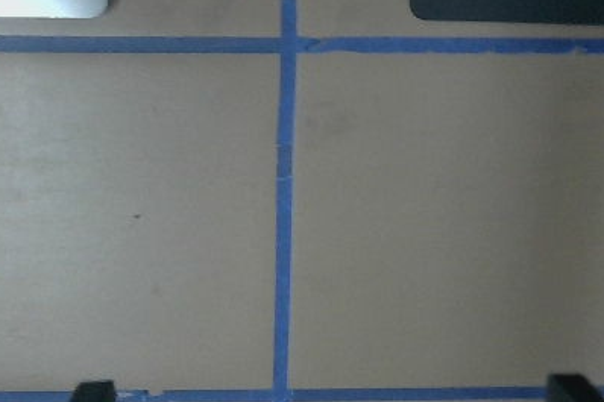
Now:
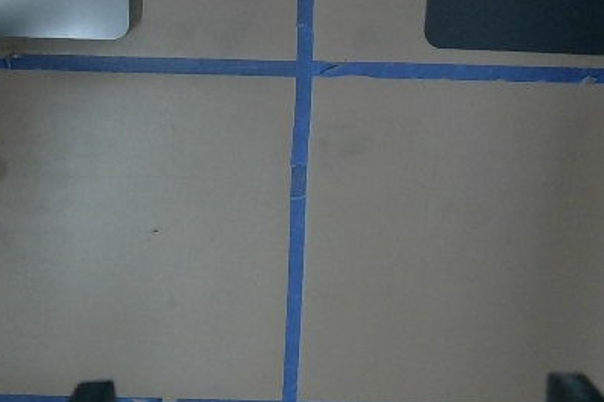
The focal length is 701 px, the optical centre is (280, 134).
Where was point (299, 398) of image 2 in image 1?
[290, 385]
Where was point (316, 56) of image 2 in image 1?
[300, 32]
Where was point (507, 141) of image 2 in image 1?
[497, 115]
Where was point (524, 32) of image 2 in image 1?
[511, 3]
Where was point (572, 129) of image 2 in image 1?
[562, 102]
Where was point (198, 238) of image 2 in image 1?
[182, 223]
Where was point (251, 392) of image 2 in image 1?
[241, 381]
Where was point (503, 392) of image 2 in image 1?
[498, 373]
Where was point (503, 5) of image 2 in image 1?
out of view
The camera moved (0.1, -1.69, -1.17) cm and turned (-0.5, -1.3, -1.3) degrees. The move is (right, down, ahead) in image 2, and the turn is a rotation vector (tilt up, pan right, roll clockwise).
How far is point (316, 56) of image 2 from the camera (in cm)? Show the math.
Match in image 1: (300, 32)
Lens distortion: small
Without the rotation = (300, 32) rotated by (0.5, 1.3, 1.3) degrees = (318, 26)
Disparity in y = 26 - 56 = -30 px
Pixels from centre = 26 - 134 = -108 px
Depth = (focal length × move down - pixels from centre × move ahead) / disparity = (701 × (-1.69) - (-108) × (-1.17)) / (-30) = (-1184.69 - 126.36) / (-30) = -1311.05 / (-30) = 43.7 cm
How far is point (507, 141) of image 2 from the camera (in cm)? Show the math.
Match in image 1: (497, 115)
Lens distortion: small
Without the rotation = (497, 115) rotated by (0.5, 1.3, 1.3) degrees = (515, 114)
Disparity in y = 114 - 141 = -27 px
Pixels from centre = 114 - 134 = -20 px
Depth = (focal length × move down - pixels from centre × move ahead) / disparity = (701 × (-1.69) - (-20) × (-1.17)) / (-27) = (-1184.69 - 23.4) / (-27) = -1208.09 / (-27) = 44.7 cm
